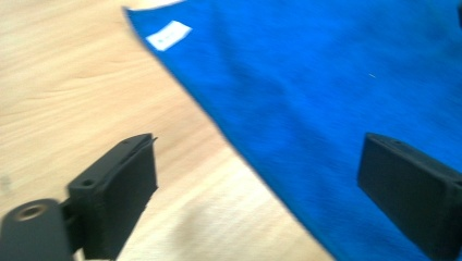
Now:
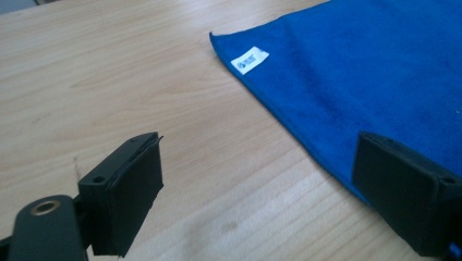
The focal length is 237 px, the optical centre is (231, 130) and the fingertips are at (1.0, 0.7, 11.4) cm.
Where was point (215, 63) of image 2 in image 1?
[133, 41]
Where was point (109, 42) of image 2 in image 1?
[16, 26]
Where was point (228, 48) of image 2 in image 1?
[146, 23]
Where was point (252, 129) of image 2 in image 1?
[164, 110]
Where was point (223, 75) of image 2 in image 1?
[141, 55]
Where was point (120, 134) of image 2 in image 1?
[21, 125]
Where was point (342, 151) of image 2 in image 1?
[256, 124]
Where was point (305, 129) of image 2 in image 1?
[219, 105]
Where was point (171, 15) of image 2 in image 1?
out of view
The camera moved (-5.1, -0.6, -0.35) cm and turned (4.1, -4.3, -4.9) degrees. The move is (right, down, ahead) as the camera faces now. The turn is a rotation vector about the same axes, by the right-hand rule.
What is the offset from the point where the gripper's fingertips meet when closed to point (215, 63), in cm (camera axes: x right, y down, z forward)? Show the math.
Match in image 1: (133, 41)
Lens distortion: small
With the camera's turn undone = (133, 41) rotated by (-4.1, 4.3, 4.9) degrees = (162, 55)
Shift in x = 162 - 215 = -53 px
Pixels from centre = 162 - 231 = -69 px
Depth = (focal length × move right - pixels from centre × move ahead) / shift = (237 × (-5.1) - (-69) × (-0.35)) / (-53) = (-1208.7 - 24.15) / (-53) = -1232.85 / (-53) = 23.3 cm
Right of the camera = (x - centre x) × depth / focal length = (215 - 231) × 23.3 / 237 = -1.6 cm
Down from the camera = (y - centre y) × depth / focal length = (63 - 130) × 23.3 / 237 = -6.6 cm
From the fingertips = (right, down, depth) - fingertips = (-1.6, -6.6, 23.3) - (1.0, 0.7, 11.4) = (-2.6, -7.3, 11.9) cm
Would closing now pinch that exact spot? no
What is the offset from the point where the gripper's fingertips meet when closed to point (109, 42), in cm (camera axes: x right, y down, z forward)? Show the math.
Match in image 1: (16, 26)
Lens distortion: small
With the camera's turn undone = (16, 26) rotated by (-4.1, 4.3, 4.9) degrees = (60, 36)
Shift in x = 60 - 109 = -49 px
Pixels from centre = 60 - 231 = -171 px
Depth = (focal length × move right - pixels from centre × move ahead) / shift = (237 × (-5.1) - (-171) × (-0.35)) / (-49) = (-1208.7 - 59.85) / (-49) = -1268.55 / (-49) = 25.9 cm
Right of the camera = (x - centre x) × depth / focal length = (109 - 231) × 25.9 / 237 = -13.3 cm
Down from the camera = (y - centre y) × depth / focal length = (42 - 130) × 25.9 / 237 = -9.6 cm
From the fingertips = (right, down, depth) - fingertips = (-13.3, -9.6, 25.9) - (1.0, 0.7, 11.4) = (-14.3, -10.3, 14.5) cm
Would closing now pinch that exact spot? no
